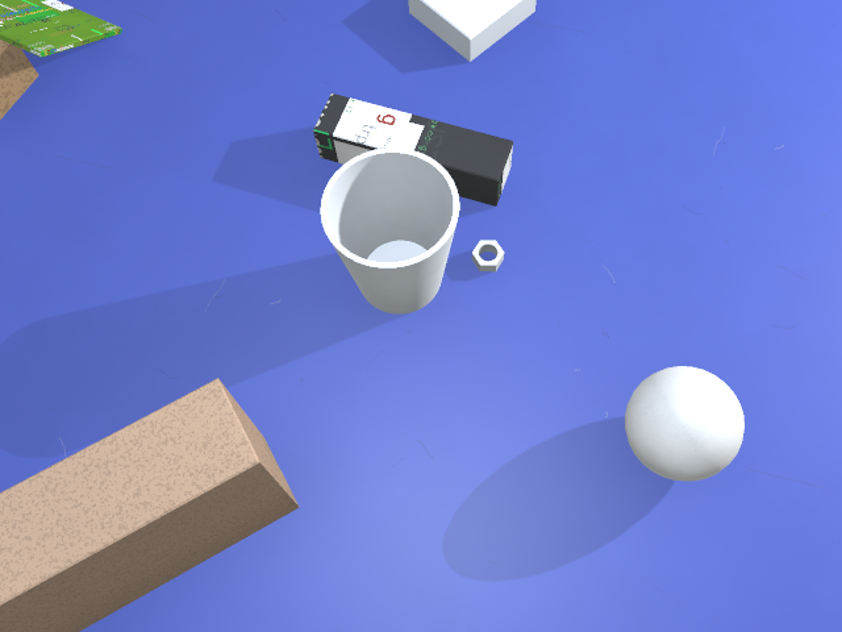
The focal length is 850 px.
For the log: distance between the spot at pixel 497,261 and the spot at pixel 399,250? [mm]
58 mm

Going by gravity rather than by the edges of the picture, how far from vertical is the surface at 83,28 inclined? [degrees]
57°

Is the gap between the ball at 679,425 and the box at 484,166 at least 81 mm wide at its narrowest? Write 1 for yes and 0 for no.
1

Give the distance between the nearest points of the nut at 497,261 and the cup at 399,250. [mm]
17 mm

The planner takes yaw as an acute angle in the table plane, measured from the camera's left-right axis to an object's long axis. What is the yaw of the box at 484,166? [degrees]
19°

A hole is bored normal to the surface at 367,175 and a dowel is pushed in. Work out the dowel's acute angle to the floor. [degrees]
8°

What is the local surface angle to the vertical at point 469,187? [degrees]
0°

